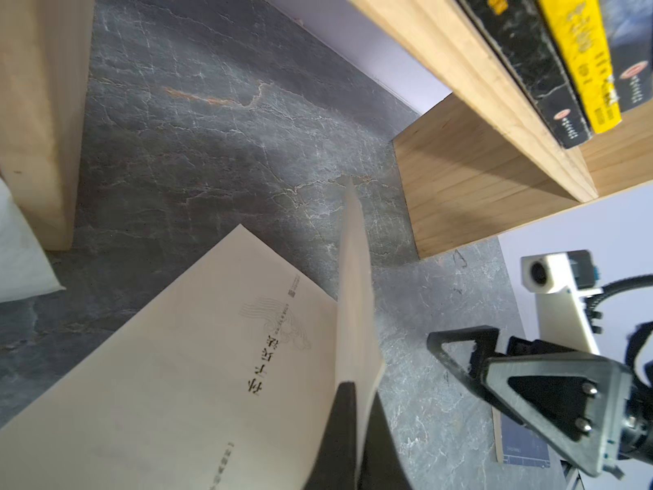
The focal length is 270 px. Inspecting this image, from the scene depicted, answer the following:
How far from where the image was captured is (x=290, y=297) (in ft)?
0.845

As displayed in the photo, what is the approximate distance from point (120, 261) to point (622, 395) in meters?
0.327

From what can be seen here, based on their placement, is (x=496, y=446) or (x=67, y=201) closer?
(x=67, y=201)

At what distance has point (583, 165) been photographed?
0.748 ft

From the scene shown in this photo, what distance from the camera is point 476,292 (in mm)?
490

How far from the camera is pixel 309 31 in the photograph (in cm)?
40.3

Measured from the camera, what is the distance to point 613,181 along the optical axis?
24.0 cm

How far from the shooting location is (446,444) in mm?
327

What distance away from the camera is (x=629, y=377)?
0.155 meters

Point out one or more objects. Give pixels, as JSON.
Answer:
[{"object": "cream title page", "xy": [207, 360]}]

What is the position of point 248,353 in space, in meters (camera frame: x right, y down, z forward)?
(-0.058, 0.077, 0.216)

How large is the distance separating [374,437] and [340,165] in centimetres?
32.2

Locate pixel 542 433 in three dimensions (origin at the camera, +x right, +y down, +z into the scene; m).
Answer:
(0.134, 0.109, 0.161)

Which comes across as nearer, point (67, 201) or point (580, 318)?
point (67, 201)

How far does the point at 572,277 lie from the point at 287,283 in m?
0.241

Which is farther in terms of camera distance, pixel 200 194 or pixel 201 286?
pixel 200 194

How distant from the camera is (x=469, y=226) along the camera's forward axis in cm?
34.7

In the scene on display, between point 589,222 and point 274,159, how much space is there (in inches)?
26.43
